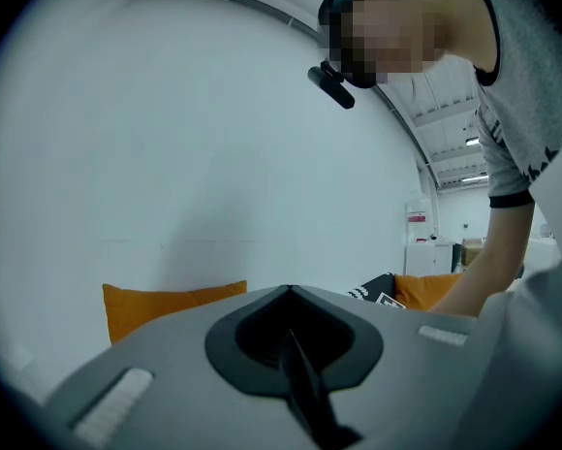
[request] Of the surface at (156, 207) and the surface at (323, 184), which has the smaller depth? Tell me briefly.
[reply] The surface at (156, 207) is nearer the lens.
[request] how far away is the surface at (386, 98) from the camera in this shot
Give it in inches. Tell me briefly.
[reply] About 50.1 inches from the camera.
[request] What distance separates the surface at (294, 166) from the camera in inches? Tell me briefly.
[reply] 23.0 inches, roughly.
[request] Of the surface at (260, 225) and the surface at (369, 130), which sits deeper in the scene? Tell me briefly.
[reply] The surface at (369, 130) is deeper.
[request] What is the depth value of the surface at (219, 126) in inches? Tell me briefly.
[reply] Roughly 17.4 inches from the viewpoint.
